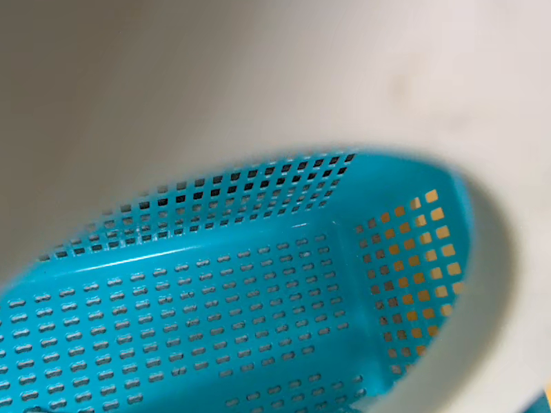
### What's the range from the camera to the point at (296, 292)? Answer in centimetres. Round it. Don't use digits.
thirty-four centimetres

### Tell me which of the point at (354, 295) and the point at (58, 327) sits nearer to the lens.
the point at (58, 327)

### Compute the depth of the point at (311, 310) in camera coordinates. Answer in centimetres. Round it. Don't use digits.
thirty-four centimetres

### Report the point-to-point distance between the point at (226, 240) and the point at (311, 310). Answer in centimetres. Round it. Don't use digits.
eight centimetres

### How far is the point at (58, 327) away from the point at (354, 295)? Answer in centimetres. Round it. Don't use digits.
twenty-one centimetres

